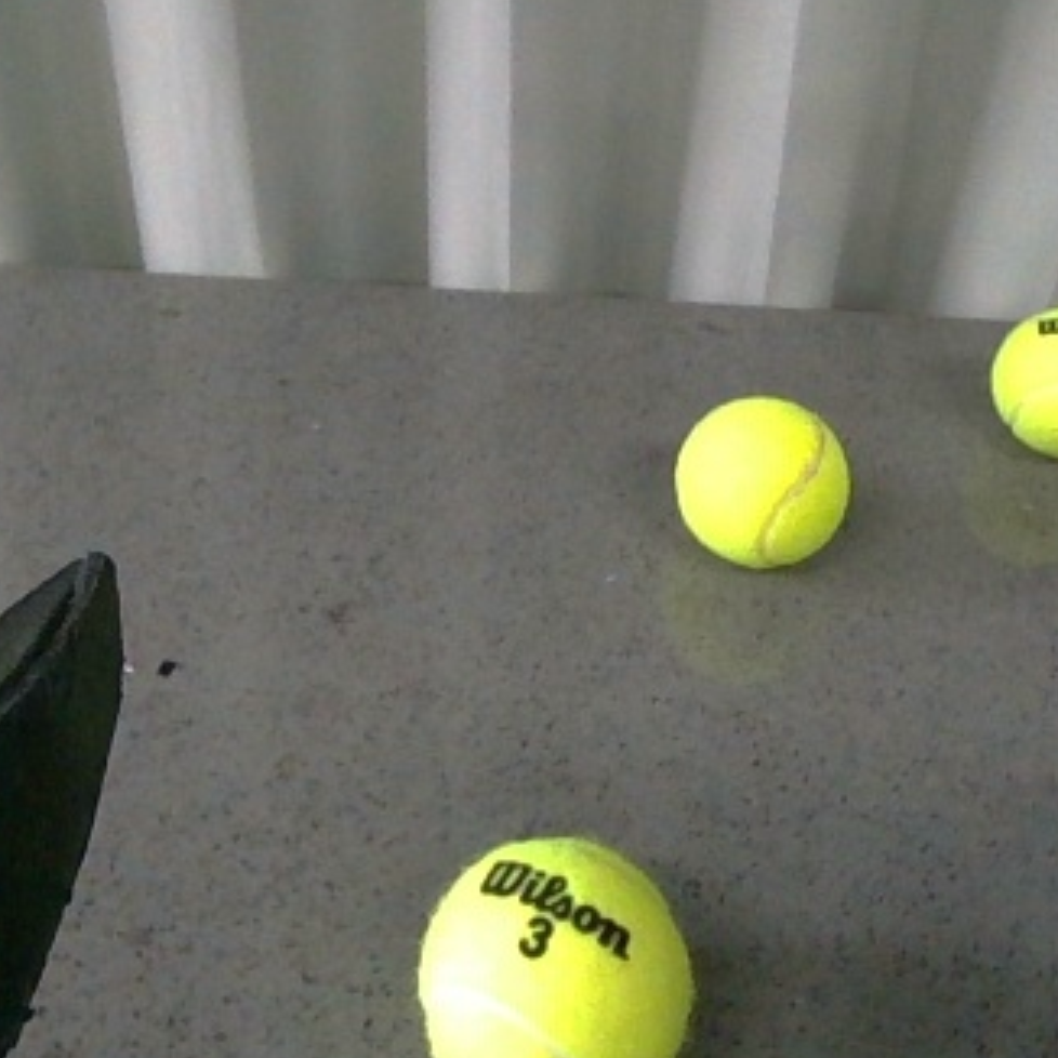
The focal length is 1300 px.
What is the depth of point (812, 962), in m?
0.365
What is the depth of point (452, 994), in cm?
30.5
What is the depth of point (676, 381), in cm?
62.9
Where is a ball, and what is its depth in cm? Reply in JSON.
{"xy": [556, 955], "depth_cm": 30.3}
